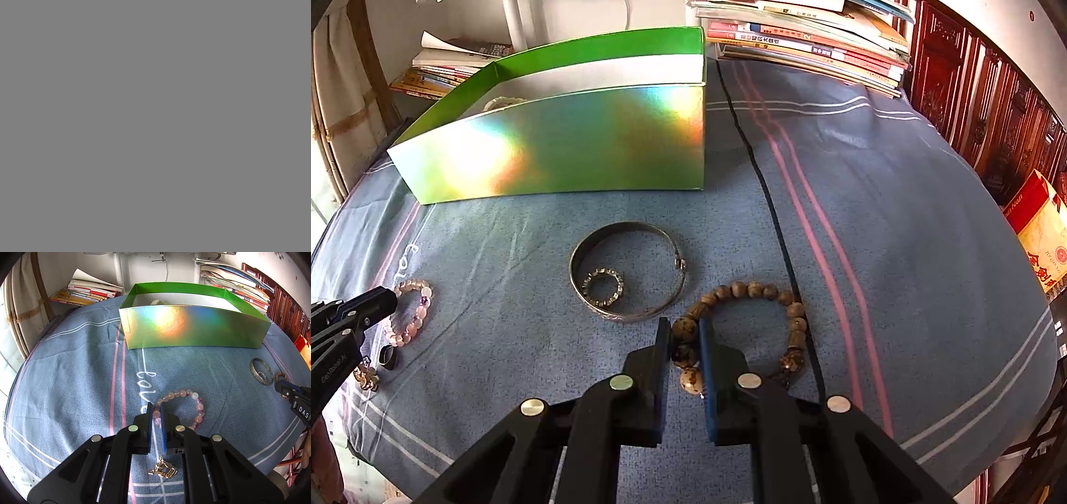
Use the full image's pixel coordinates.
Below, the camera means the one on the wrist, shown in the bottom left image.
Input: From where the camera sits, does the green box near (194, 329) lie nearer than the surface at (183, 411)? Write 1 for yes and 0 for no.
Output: 0
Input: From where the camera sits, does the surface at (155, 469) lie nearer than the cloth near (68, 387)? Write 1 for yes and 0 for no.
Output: 1
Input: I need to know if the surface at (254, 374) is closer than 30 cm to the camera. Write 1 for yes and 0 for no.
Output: 1
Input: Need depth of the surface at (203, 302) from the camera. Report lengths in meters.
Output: 0.29 m from the camera.
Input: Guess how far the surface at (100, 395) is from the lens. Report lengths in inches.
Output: It's roughly 6 in from the lens.
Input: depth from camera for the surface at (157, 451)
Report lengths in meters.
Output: Depth: 0.10 m.
